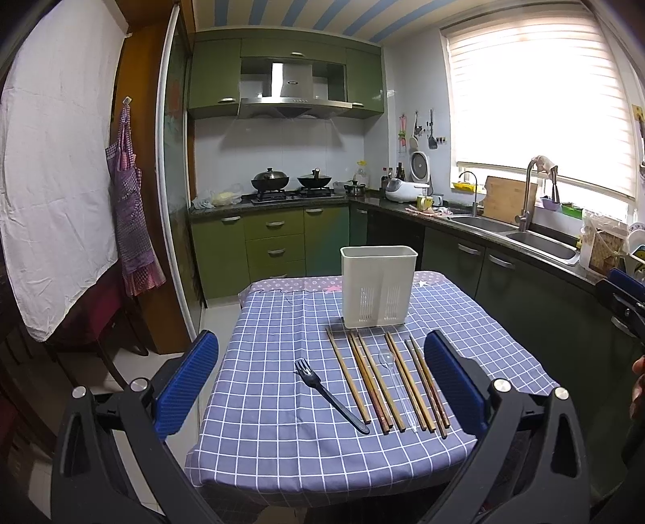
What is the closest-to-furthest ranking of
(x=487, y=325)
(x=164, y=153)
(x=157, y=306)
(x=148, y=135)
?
(x=487, y=325) < (x=148, y=135) < (x=164, y=153) < (x=157, y=306)

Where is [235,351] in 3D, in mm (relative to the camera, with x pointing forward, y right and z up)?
(432, -161, -165)

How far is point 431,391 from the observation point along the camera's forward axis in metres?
0.32

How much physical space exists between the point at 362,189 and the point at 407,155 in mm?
529

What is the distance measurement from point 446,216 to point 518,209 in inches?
18.94

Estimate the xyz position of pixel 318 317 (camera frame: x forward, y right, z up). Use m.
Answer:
(0.547, -0.005, -0.118)

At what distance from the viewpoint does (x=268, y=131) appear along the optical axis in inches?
82.04

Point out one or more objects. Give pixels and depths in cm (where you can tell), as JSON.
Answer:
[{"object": "hanging apron", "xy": [129, 209], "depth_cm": 92.0}, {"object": "black fork", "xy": [329, 395], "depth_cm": 33.7}, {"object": "blue checked cloth", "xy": [282, 423], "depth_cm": 28.8}, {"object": "clear plastic spoon", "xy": [397, 383]}, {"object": "white slotted utensil holder", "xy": [378, 286], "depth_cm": 46.5}]

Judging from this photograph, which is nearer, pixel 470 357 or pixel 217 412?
pixel 217 412

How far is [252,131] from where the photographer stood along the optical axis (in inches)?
79.89

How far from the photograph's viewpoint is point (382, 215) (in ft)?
5.27

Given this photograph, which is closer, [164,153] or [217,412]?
[217,412]

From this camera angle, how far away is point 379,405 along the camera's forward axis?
31.0 cm

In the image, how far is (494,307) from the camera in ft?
2.83

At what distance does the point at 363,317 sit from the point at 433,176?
170.8 cm

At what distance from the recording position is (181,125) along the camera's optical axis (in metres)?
1.46

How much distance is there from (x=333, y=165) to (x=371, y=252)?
2164mm

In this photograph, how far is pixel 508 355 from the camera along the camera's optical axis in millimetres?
362
